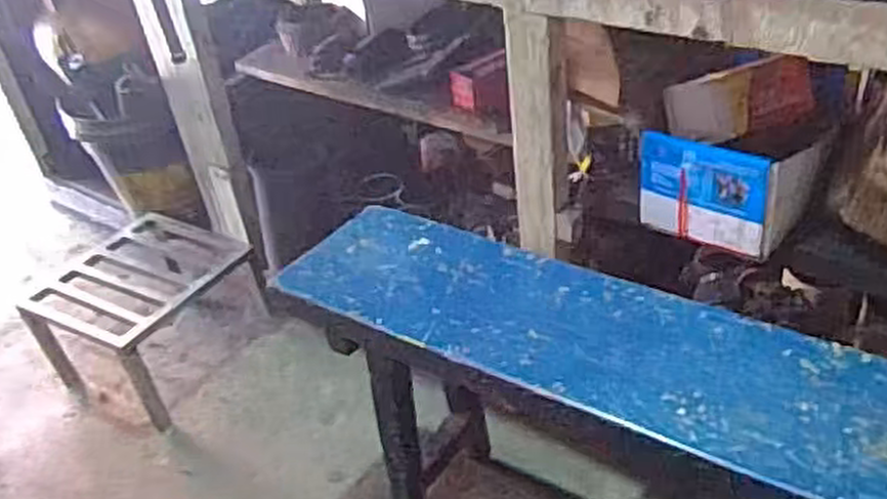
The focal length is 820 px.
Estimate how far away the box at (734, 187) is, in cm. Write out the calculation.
Endpoints: (637, 142), (831, 147)
Actual span ~ 26.0 cm
Span in the image = sqrt((831 - 637)**2 + (147 - 142)**2) = 194 px
Distance from the camera = focal length * actual span / span in the image = 820 * 26.0 / 194 = 109.9 cm
